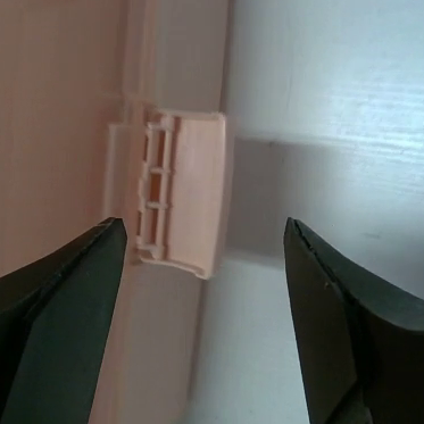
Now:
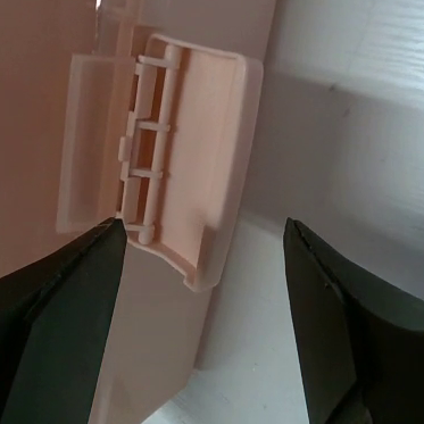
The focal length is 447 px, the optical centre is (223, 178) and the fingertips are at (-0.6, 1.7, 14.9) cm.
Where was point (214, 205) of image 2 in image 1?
[211, 221]
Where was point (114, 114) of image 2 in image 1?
[132, 164]
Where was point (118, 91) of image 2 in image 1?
[134, 149]
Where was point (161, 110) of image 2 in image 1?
[164, 160]
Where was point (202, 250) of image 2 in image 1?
[205, 254]
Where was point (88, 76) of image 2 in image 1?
[118, 137]
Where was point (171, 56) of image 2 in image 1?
[168, 122]
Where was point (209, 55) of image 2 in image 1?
[195, 119]
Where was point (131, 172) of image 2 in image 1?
[146, 204]
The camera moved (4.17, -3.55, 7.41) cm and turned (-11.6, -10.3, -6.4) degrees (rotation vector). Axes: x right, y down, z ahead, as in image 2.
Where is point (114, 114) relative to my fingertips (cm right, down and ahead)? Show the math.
Match in image 1: (132, 164)
Lens distortion: small
Without the rotation = (132, 164) rotated by (11.6, 10.3, 6.4) degrees = (220, 67)
Disparity in x = 220 - 114 = 106 px
Pixels from centre = 220 - 223 = -3 px
Depth = (focal length × move right - pixels from centre × move ahead) / disparity = (447 × 4.17 - (-3) × 7.41) / 106 = (1863.99 - (-22.23)) / 106 = 1886.22 / 106 = 17.8 cm
Right of the camera = (x - centre x) × depth / focal length = (114 - 223) × 17.8 / 447 = -4.3 cm
Down from the camera = (y - centre y) × depth / focal length = (114 - 178) × 17.8 / 447 = -2.5 cm
Offset = (right, down, depth) - fingertips = (-4.3, -2.5, 17.8) - (-0.6, 1.7, 14.9) = (-3.7, -4.2, 2.9) cm
Between the fingers? no
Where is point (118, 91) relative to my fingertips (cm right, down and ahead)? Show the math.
Match in image 1: (134, 149)
Lens distortion: small
Without the rotation = (134, 149) rotated by (11.6, 10.3, 6.4) degrees = (223, 51)
Disparity in x = 223 - 118 = 105 px
Pixels from centre = 223 - 223 = 0 px
Depth = (focal length × move right - pixels from centre × move ahead) / disparity = (447 × 4.17 - 0 × 7.41) / 105 = (1863.99 - 0) / 105 = 1863.99 / 105 = 17.8 cm
Right of the camera = (x - centre x) × depth / focal length = (118 - 223) × 17.8 / 447 = -4.2 cm
Down from the camera = (y - centre y) × depth / focal length = (91 - 178) × 17.8 / 447 = -3.5 cm
Offset = (right, down, depth) - fingertips = (-4.2, -3.5, 17.8) - (-0.6, 1.7, 14.9) = (-3.6, -5.2, 2.9) cm
Between the fingers? no
